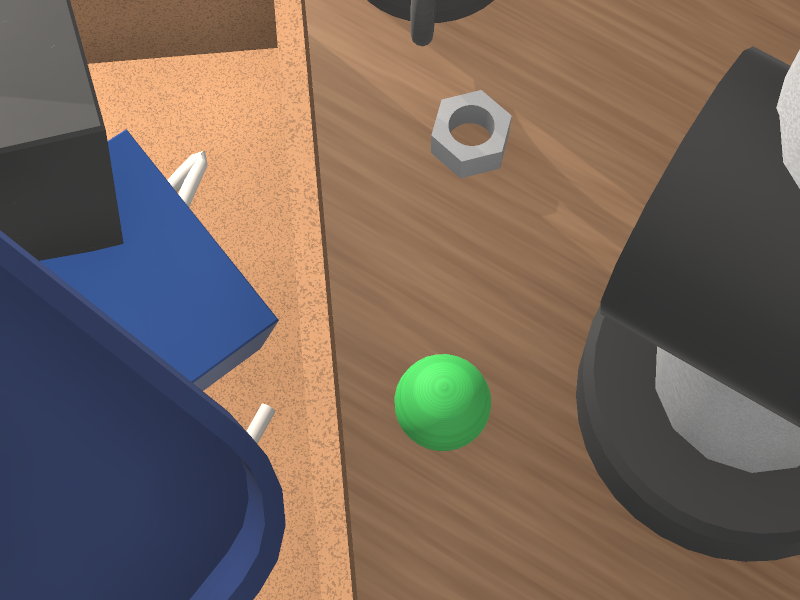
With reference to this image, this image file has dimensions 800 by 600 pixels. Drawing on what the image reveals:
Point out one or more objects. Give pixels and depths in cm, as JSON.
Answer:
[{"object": "nut", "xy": [473, 113], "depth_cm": 73.1}]

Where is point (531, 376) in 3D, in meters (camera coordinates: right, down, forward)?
(0.056, 0.033, 0.694)

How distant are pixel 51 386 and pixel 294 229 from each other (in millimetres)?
132

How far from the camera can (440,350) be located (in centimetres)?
69.9

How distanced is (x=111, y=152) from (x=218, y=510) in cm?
16.6

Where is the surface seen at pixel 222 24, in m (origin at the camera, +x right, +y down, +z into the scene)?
(-0.079, -0.123, 0.728)

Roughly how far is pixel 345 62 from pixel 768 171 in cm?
29.2

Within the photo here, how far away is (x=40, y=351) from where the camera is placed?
0.560 m

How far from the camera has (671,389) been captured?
63.3 cm

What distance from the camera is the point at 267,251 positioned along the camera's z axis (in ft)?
2.339

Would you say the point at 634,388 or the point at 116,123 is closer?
the point at 634,388

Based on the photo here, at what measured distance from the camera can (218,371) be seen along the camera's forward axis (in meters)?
0.663

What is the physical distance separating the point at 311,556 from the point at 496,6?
0.901 feet

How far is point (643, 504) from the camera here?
646 millimetres

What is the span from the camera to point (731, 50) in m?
0.754

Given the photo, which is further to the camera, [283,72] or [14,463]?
[14,463]

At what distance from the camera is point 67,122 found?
561 mm

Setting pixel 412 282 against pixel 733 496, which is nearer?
pixel 733 496
